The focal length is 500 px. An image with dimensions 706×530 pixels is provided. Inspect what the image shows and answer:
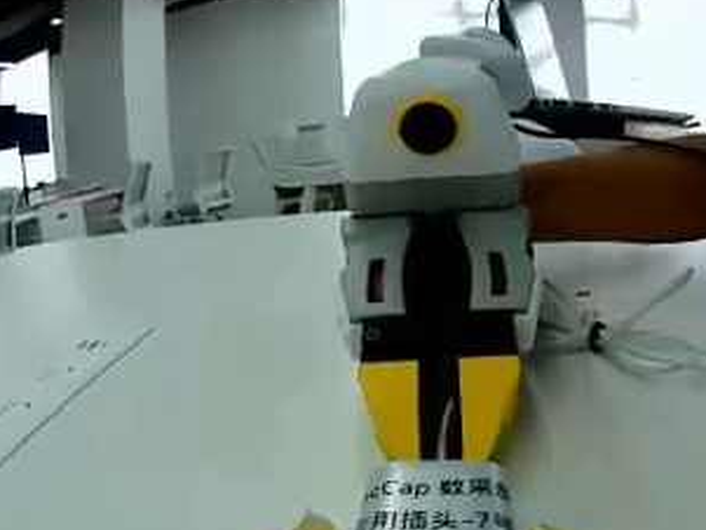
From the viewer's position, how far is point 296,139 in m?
2.373

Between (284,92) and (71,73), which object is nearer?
(71,73)

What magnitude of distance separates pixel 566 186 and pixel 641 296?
9.3 cm

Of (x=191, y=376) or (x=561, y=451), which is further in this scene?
(x=191, y=376)

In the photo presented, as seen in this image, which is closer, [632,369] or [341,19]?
[632,369]

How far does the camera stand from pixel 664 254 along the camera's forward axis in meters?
0.387

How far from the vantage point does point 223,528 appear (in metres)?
0.143

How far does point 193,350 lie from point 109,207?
3.541 meters

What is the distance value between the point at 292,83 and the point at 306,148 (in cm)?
265.4

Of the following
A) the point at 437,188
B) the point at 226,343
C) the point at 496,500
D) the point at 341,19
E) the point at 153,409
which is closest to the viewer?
the point at 496,500

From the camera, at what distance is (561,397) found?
0.197 m

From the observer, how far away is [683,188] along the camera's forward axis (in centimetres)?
29.6

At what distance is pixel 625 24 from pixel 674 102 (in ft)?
3.038

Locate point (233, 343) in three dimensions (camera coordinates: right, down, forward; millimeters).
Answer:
(-74, 47, 296)

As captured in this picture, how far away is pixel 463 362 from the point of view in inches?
6.39

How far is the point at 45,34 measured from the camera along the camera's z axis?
4330mm

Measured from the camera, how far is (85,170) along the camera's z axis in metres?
3.896

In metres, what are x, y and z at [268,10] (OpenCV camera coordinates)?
(-0.927, -2.596, 4.556)

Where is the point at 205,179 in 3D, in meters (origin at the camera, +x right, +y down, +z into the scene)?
(-1.398, -0.807, 4.477)

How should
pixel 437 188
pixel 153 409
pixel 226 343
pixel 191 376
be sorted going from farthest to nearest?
1. pixel 226 343
2. pixel 191 376
3. pixel 153 409
4. pixel 437 188

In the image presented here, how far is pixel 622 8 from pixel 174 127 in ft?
15.650

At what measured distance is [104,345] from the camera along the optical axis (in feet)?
1.022

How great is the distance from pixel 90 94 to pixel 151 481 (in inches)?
175.52
